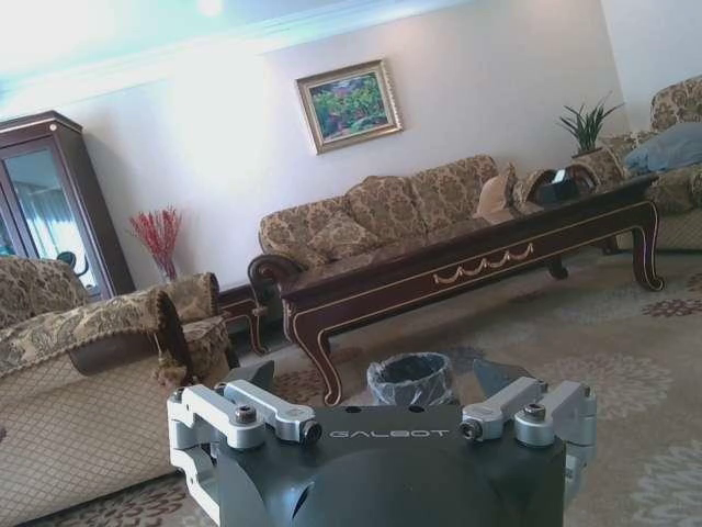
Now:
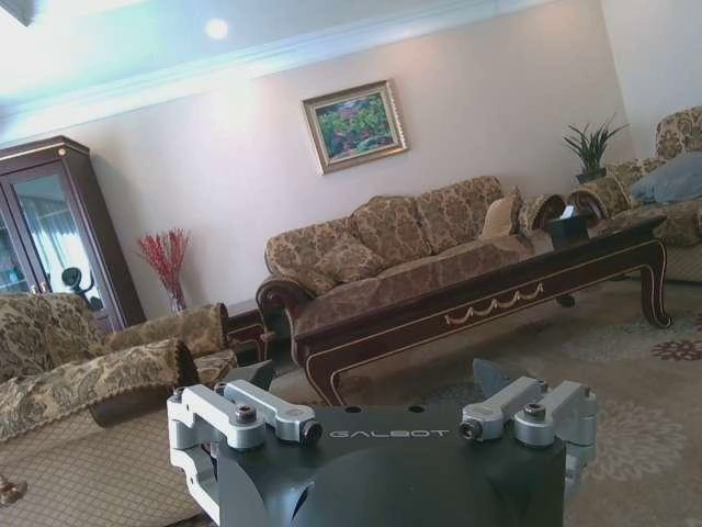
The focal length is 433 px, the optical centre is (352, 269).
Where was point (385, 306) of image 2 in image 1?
[373, 264]
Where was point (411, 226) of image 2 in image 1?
[405, 205]
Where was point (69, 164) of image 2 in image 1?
[61, 139]
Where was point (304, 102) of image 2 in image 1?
[298, 81]
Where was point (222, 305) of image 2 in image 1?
[212, 275]
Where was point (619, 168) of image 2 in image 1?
[613, 141]
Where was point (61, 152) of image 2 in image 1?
[53, 127]
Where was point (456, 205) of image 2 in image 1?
[451, 184]
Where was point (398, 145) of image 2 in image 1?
[393, 125]
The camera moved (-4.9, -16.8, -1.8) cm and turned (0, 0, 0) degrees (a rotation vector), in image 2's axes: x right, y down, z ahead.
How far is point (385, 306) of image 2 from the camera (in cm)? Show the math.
Same point in image 1: (373, 264)
Lens distortion: small
With the camera's turn undone = (373, 264) rotated by (0, 0, 0) degrees = (373, 264)
Disparity in y = 264 - 306 = -42 px
Pixels from centre = 264 - 269 = -5 px
Depth = (focal length * move down - pixels from centre * move ahead) / disparity = (433 * (-16.8) - (-5) * (-1.8)) / (-42) = (-7274.4 - 9) / (-42) = -7283.4 / (-42) = 173.4 cm
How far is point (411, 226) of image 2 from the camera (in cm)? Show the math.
Same point in image 1: (405, 205)
Lens distortion: small
With the camera's turn undone = (405, 205) rotated by (0, 0, 0) degrees = (405, 205)
Disparity in y = 205 - 226 = -21 px
Pixels from centre = 205 - 269 = -64 px
Depth = (focal length * move down - pixels from centre * move ahead) / disparity = (433 * (-16.8) - (-64) * (-1.8)) / (-21) = (-7274.4 - 115.2) / (-21) = -7389.6 / (-21) = 351.9 cm
